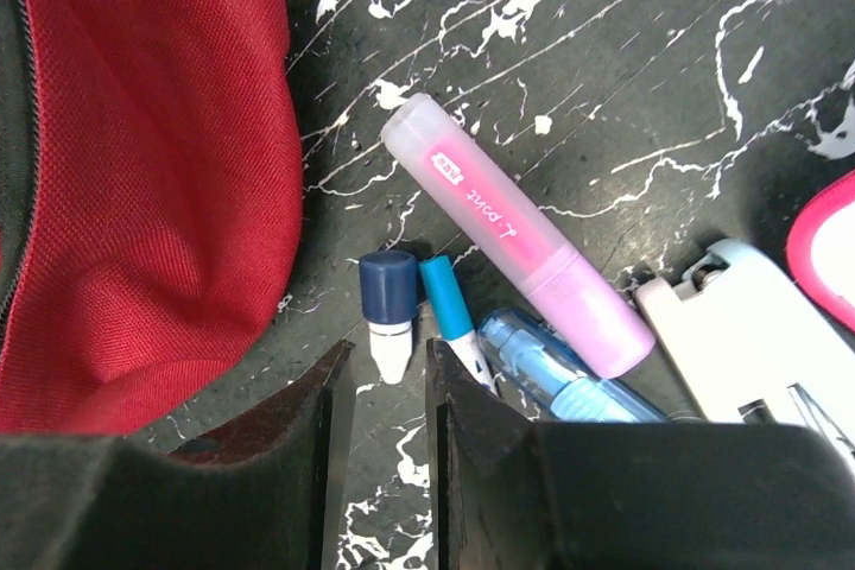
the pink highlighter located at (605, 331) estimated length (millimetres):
117
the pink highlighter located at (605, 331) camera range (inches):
7
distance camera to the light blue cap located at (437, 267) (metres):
0.19
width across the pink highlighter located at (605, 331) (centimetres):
2
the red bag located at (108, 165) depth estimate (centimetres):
12
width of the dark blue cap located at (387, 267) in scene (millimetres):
20
